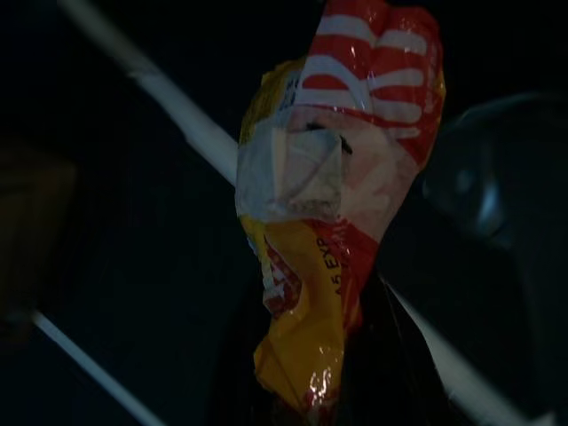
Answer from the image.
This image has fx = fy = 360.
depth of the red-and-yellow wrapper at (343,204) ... 0.066 metres.
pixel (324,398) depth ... 0.061 metres.
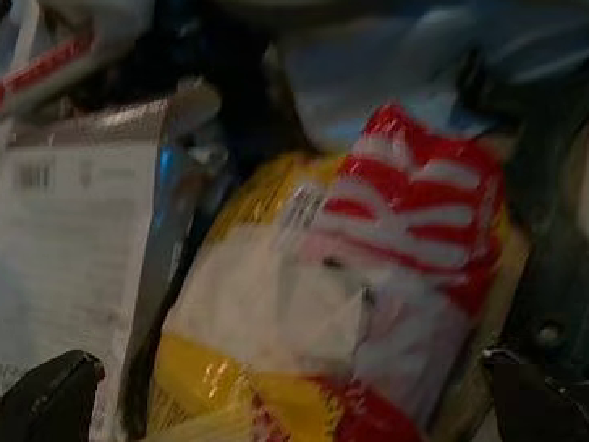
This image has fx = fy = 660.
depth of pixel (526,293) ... 0.158 metres.
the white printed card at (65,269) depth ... 0.199 metres.
